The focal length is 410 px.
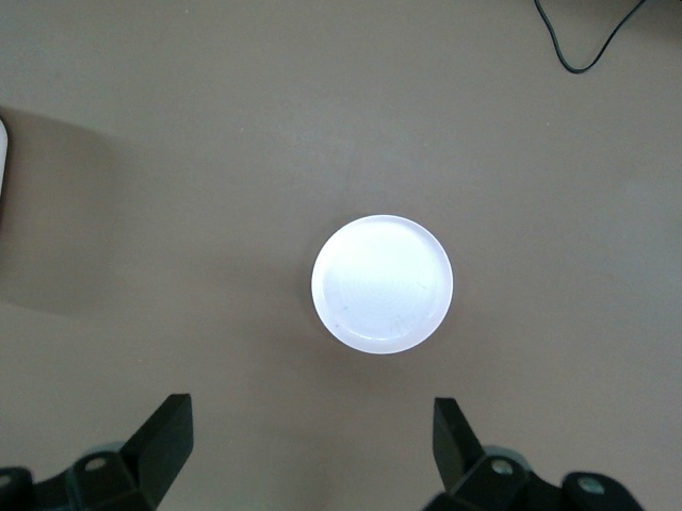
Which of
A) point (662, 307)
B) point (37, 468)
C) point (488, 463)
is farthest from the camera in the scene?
point (37, 468)

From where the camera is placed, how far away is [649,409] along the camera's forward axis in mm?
576

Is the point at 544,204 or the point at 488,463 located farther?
the point at 544,204

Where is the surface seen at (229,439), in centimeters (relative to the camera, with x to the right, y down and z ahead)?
(-16.4, 26.1, 58.8)

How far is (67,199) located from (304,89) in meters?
0.351

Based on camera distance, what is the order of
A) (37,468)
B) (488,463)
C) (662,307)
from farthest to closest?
(37,468), (662,307), (488,463)

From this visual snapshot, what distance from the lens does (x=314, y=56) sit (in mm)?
527

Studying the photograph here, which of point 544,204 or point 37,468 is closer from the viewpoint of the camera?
point 544,204

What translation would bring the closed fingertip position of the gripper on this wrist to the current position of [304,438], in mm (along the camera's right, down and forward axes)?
(-46, 199, 423)

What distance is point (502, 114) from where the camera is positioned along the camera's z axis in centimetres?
53.2

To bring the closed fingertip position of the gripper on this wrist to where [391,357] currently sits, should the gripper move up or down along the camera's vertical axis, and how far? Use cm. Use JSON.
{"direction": "down", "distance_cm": 7.9}

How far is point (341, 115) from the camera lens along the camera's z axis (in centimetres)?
53.5

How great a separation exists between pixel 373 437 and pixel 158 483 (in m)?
0.509

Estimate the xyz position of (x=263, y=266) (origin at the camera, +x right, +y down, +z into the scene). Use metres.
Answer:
(-0.108, 0.013, 0.559)

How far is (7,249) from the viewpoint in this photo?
0.561 m

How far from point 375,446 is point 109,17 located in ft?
2.224

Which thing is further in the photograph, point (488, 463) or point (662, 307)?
point (662, 307)

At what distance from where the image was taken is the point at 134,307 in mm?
568

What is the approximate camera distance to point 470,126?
0.535m

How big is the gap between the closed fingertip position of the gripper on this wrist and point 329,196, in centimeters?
40.9

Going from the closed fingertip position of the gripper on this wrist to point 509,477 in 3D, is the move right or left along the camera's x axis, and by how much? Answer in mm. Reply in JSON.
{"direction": "right", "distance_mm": 51}

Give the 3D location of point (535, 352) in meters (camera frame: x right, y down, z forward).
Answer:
(0.266, 0.133, 0.568)

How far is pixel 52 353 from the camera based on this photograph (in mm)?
577

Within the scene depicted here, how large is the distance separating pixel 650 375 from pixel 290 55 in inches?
25.78

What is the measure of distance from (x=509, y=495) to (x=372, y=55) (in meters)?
0.534

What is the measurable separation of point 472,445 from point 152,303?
54.2cm

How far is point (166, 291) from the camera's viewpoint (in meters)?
0.565
